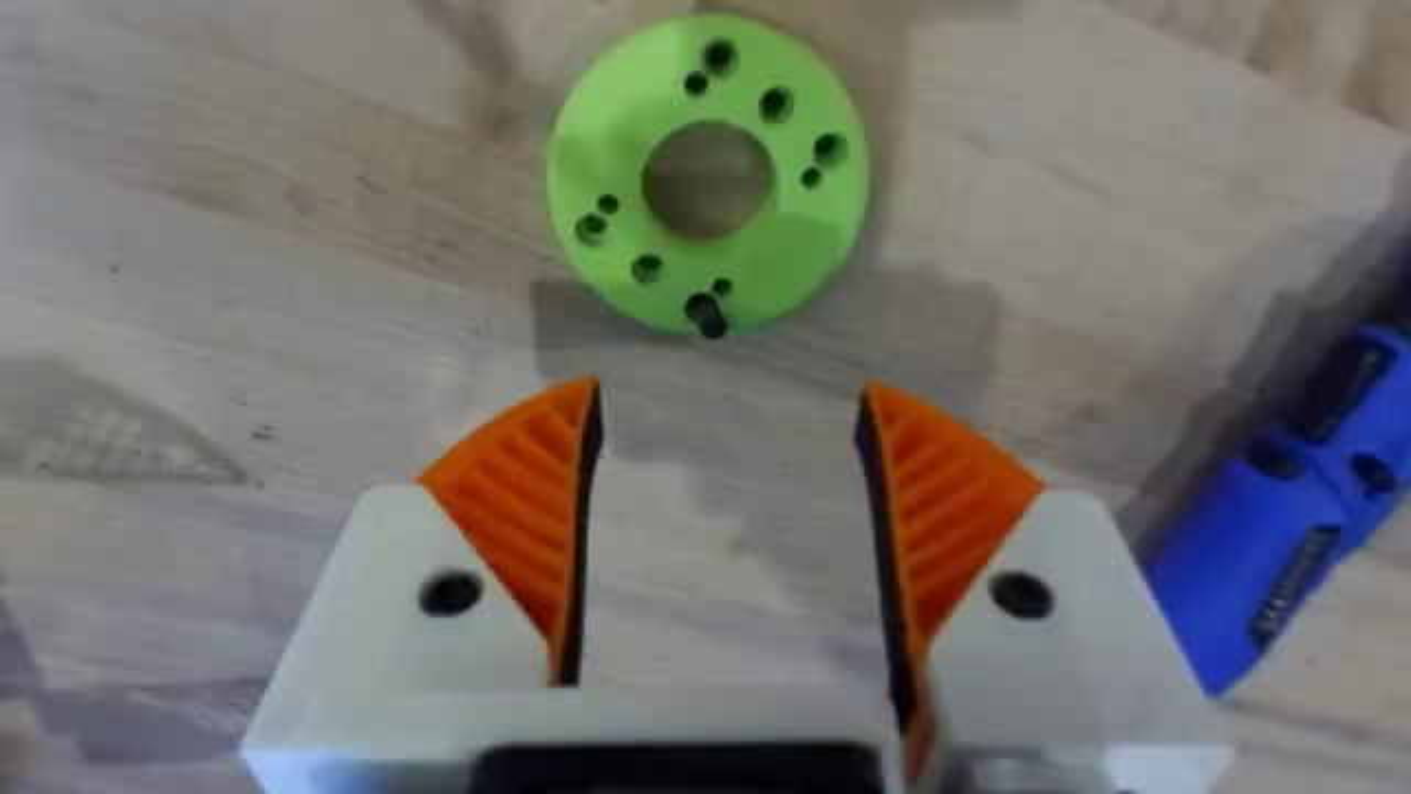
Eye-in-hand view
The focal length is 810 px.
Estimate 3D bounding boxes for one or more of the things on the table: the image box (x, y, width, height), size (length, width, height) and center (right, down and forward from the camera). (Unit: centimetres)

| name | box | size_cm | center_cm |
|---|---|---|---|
| green plastic disc | [547, 15, 322, 322] | [8.7, 8.3, 2.0] | [0.1, -6.3, 23.1] |

